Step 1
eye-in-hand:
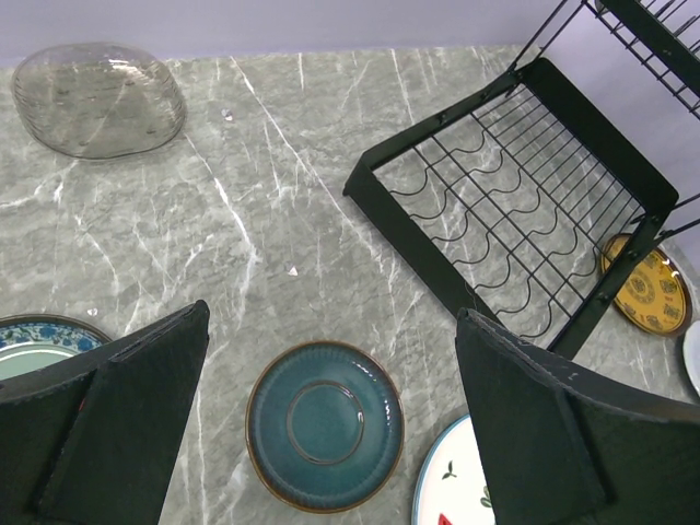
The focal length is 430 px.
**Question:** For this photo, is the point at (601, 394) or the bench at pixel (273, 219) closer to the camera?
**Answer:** the point at (601, 394)

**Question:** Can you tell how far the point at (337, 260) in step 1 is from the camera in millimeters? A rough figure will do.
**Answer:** 450 mm

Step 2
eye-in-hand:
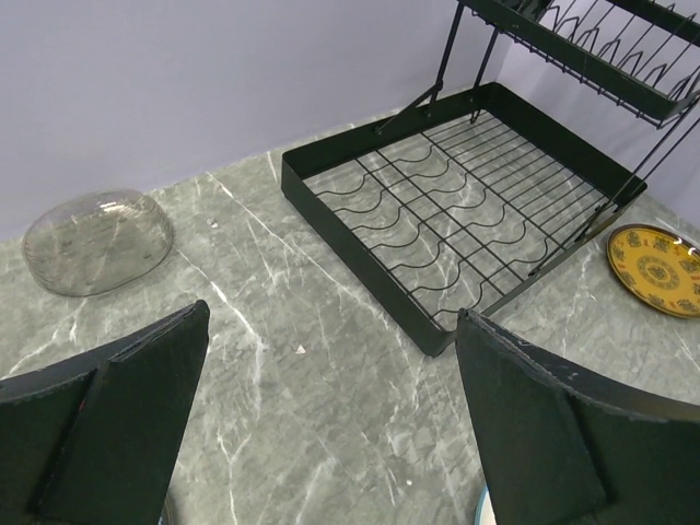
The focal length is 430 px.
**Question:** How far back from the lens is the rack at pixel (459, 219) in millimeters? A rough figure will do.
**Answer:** 554 mm

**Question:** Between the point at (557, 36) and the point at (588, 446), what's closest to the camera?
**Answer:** the point at (588, 446)

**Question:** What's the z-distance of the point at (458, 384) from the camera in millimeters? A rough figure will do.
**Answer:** 435 mm

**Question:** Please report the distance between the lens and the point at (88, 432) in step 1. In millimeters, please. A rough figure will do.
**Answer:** 82 mm

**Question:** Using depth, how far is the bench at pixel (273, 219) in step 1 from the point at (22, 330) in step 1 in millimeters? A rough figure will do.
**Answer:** 233 mm

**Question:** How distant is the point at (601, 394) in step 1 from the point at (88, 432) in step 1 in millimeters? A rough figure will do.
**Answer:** 96 mm

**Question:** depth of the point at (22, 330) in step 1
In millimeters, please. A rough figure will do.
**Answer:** 322 mm

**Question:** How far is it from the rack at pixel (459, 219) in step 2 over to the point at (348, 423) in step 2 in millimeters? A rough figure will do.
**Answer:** 297 mm

